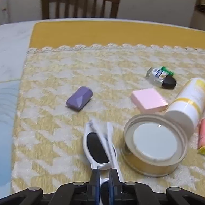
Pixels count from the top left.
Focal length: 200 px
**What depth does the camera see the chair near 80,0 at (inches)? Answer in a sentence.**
Measured from the camera, the chair near 80,0 is 39.6 inches away.

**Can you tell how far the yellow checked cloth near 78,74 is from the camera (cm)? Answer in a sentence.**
Looking through the camera, the yellow checked cloth near 78,74 is about 33.4 centimeters away.

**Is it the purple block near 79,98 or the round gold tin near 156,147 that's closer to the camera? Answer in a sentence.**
When the purple block near 79,98 and the round gold tin near 156,147 are compared by distance to the camera, the closer is the round gold tin.

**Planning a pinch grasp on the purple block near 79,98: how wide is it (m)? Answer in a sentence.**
From the image, the width of the purple block near 79,98 is estimated at 0.024 meters.

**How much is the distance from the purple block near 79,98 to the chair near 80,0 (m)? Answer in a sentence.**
The vector from the purple block near 79,98 to the chair near 80,0 has a length of 1.002 meters.

